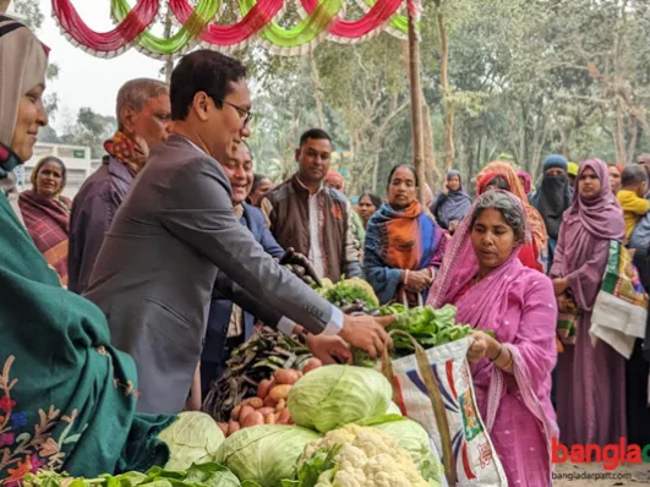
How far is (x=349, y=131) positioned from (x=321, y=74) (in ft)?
20.1

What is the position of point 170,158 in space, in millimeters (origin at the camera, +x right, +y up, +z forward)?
(-449, 248, 2462)

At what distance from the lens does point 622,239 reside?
6099mm

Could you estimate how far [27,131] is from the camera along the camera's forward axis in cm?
181

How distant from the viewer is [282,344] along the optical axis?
2.96m

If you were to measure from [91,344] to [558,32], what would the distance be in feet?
109

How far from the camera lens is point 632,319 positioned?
5.82m

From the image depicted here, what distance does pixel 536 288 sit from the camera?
3.29 m

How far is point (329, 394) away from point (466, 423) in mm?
635

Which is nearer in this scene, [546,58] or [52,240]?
[52,240]

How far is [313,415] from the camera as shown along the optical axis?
82.5 inches

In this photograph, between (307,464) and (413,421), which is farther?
(413,421)

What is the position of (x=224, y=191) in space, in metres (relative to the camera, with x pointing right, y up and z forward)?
(-0.29, 0.15, 2.45)

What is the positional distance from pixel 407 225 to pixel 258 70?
1094 cm

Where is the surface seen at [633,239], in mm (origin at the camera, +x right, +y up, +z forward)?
(2489, 35, 6645)

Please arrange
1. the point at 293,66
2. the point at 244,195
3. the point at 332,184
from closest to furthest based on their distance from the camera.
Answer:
the point at 244,195 < the point at 332,184 < the point at 293,66

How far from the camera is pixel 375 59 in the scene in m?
21.1

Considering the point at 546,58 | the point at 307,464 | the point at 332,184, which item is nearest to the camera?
the point at 307,464

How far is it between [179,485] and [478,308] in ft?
6.51

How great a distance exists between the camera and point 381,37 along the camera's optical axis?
2029 cm

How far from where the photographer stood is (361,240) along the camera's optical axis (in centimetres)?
773

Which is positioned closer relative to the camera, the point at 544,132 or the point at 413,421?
the point at 413,421

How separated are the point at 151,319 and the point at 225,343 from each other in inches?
80.8
